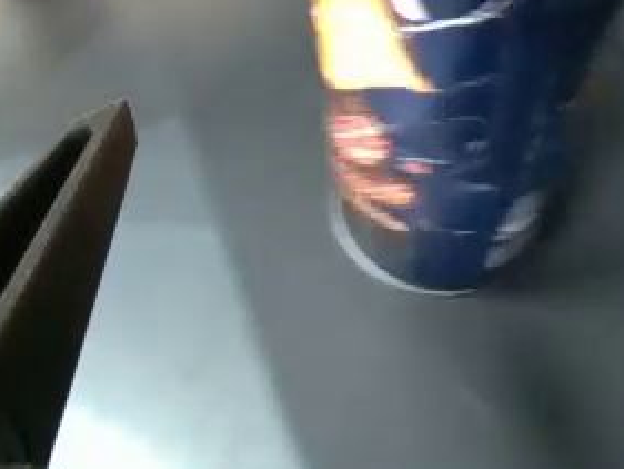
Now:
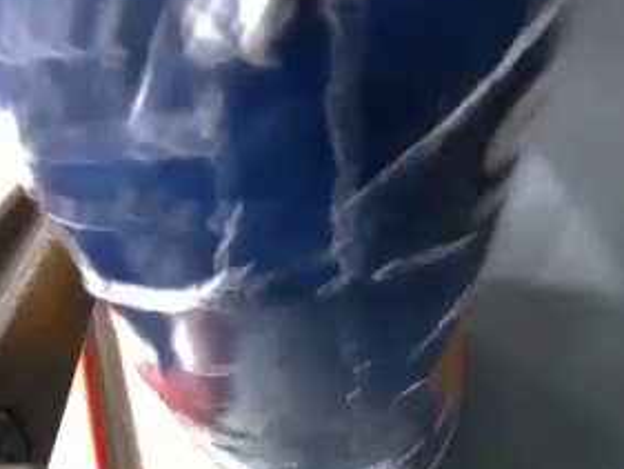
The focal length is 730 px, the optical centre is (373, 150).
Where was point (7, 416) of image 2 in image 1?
on the gripper
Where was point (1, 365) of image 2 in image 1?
on the gripper
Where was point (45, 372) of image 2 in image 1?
on the gripper
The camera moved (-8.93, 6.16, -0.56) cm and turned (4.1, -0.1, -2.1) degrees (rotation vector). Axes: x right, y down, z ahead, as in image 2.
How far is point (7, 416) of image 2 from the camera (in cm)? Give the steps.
Same point in image 1: it moves with the camera, so can't triangulate
Depth ≈ 7.9 cm
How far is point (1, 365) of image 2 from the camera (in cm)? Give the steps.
Same point in image 1: it moves with the camera, so can't triangulate
Depth ≈ 7.7 cm
